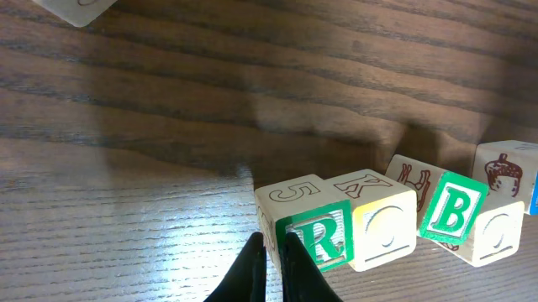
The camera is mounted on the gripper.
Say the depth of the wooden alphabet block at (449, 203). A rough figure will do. 11 cm
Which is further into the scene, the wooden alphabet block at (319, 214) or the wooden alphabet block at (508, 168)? the wooden alphabet block at (508, 168)
